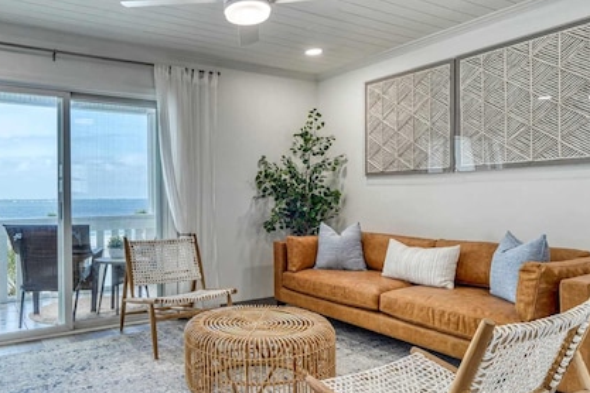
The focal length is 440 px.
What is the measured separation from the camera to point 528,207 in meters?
3.43

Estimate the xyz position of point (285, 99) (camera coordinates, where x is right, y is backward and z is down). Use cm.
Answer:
(-13, -484, -105)

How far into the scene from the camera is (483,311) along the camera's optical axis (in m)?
2.75

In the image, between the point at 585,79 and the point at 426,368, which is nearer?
the point at 426,368

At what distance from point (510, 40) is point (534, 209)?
4.08 feet

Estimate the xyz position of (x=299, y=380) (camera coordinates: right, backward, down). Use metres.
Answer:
(0.01, -2.31, 0.95)

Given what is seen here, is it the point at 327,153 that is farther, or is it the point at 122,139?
the point at 327,153

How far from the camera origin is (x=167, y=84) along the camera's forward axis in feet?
12.9

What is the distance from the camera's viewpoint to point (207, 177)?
13.6 feet

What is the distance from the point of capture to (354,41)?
159 inches

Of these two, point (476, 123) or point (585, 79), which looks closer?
point (585, 79)

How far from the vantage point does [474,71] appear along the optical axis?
3699 mm

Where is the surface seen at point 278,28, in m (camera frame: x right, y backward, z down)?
(-0.15, -3.63, -1.36)

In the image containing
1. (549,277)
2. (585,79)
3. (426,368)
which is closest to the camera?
(426,368)

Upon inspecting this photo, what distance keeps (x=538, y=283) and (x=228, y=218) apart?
2.73 meters

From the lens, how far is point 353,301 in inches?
136

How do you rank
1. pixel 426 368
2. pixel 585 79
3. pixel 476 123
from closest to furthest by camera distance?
pixel 426 368
pixel 585 79
pixel 476 123

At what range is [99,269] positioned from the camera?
3.72 meters

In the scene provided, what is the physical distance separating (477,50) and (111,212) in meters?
3.29

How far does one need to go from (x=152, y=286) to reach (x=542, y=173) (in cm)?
327

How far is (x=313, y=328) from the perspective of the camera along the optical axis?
250cm

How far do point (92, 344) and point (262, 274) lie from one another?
189 centimetres

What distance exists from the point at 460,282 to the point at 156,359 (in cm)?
231
